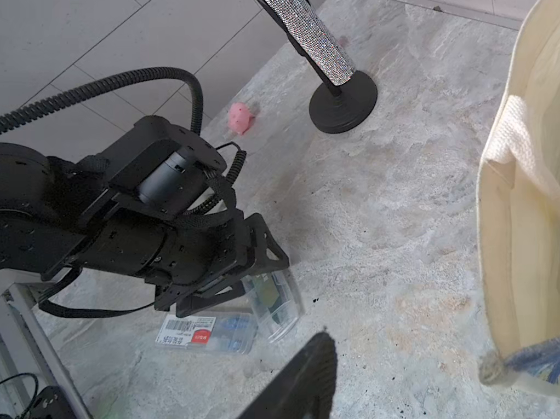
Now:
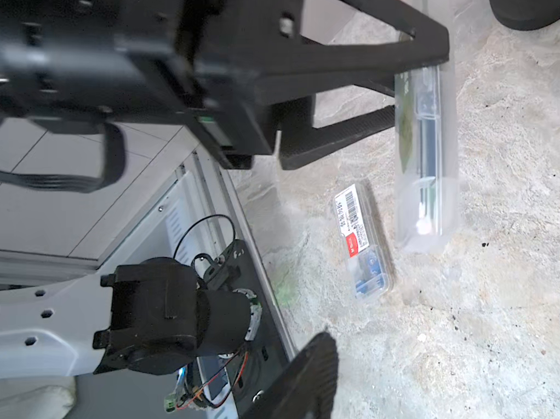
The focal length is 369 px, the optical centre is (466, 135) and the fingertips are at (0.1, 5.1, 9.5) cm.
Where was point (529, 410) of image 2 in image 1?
[356, 418]
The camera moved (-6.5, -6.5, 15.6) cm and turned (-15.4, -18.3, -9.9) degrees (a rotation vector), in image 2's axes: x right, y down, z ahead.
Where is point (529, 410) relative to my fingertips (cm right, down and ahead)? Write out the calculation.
Same point in image 1: (356, 418)
Lens distortion: small
Without the rotation = (356, 418) rotated by (15.4, 18.3, 9.9) degrees = (453, 266)
Shift in y = 266 - 410 = -144 px
Pixels from centre = 266 - 135 = 131 px
Depth = (focal length * move down - pixels from centre * move ahead) / shift = (369 * (-6.5) - 131 * 15.6) / (-144) = (-2398.5 - 2043.6) / (-144) = -4442.1 / (-144) = 30.8 cm
Right of the camera ~ 5.3 cm
Down from the camera ~ 21.4 cm
Offset = (right, down, depth) - fingertips = (5.3, 21.4, 30.8) - (0.1, 5.1, 9.5) = (5.2, 16.3, 21.3) cm
Would closing now pinch that exact spot? no
